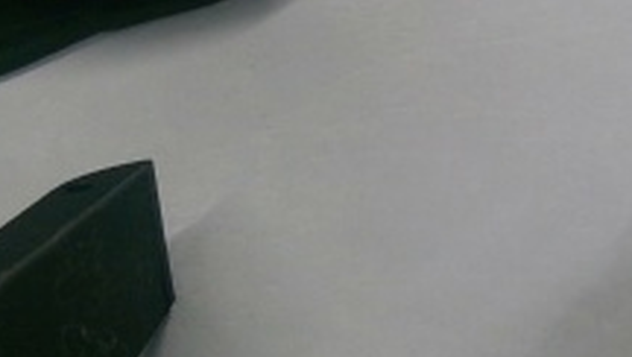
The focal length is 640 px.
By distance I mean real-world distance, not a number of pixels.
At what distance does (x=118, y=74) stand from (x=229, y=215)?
36 mm

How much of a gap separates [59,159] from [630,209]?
0.319ft

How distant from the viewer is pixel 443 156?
0.108 meters

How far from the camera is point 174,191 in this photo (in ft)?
0.366

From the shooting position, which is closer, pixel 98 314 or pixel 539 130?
pixel 98 314

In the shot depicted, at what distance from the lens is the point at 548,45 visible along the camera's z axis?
11.6 centimetres

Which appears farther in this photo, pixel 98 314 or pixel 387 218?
pixel 387 218

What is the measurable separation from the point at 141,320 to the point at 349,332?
0.098 feet

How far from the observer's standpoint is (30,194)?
0.374 ft

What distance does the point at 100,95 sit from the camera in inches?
4.80

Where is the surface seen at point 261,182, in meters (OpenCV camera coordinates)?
(-0.009, 0.001, 0.110)

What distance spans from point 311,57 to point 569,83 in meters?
0.048

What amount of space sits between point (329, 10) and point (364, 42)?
0.010 metres

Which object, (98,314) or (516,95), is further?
(516,95)

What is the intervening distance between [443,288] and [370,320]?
13 mm

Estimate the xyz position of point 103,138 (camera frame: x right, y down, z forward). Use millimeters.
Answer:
(-36, -7, 118)

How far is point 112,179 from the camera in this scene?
0.280 feet

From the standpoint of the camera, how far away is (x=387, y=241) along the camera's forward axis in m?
0.103

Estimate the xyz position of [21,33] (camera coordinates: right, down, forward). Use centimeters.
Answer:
(-5.1, -2.6, 12.3)

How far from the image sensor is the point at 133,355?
8.4cm

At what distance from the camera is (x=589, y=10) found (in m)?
0.119

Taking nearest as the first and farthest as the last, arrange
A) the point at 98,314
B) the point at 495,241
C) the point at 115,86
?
the point at 98,314
the point at 495,241
the point at 115,86

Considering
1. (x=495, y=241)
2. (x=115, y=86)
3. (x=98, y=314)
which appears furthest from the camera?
(x=115, y=86)
